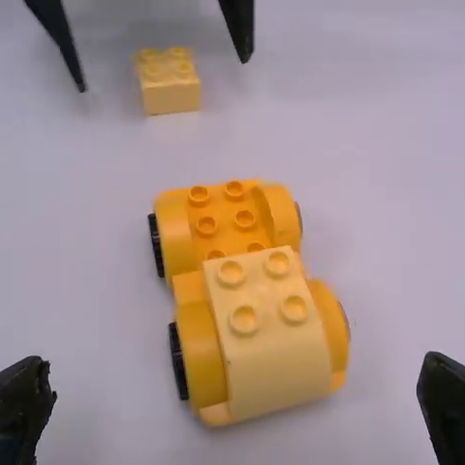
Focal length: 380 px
Is it accurate to tell a viewer of this photo that the plain yellow plastic block at pixel (169, 77) sits on the left side of the pale yellow block at pixel (267, 322)?
Answer:
yes
Measuring horizontal pixel position from the image's left edge, is the pale yellow block at pixel (267, 322) farther from that edge than the plain yellow plastic block at pixel (169, 77)?
Answer:
yes
